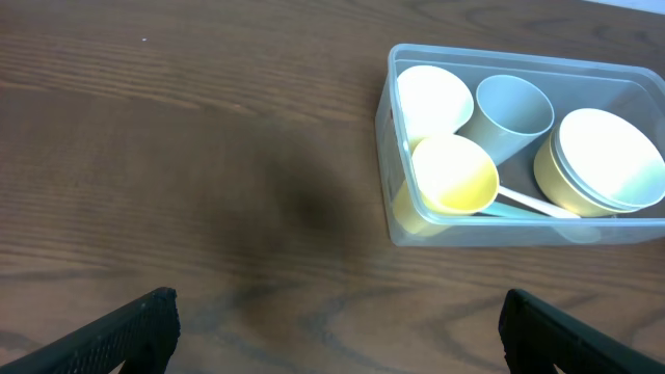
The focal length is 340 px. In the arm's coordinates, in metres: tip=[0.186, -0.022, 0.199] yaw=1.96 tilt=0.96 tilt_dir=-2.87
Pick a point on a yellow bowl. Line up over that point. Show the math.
Yellow bowl: pixel (566, 196)
Where the gripper would land: (296, 351)
Offset right in the picture ~ 0.272 m
Offset up in the picture ~ 0.150 m
Picture right, in the arm's axes = (cos(yaw), sin(yaw)) = (cos(1.96), sin(1.96)) = (-0.379, 0.925)
Picture up, in the arm's axes = (-sin(yaw), cos(yaw)) = (-0.925, -0.379)
Move = offset right * picture right + offset up * picture up = 0.272 * (-0.379, 0.925) + 0.150 * (-0.925, -0.379) = (-0.242, 0.195) m
New position = tip + move = (0.186, -0.022) + (-0.242, 0.195) = (-0.056, 0.173) m
Length of the move = sqrt((-0.242)**2 + 0.195**2) = 0.311 m
Lined up to begin with (within 0.02 m)? 0.311 >= 0.02, so no
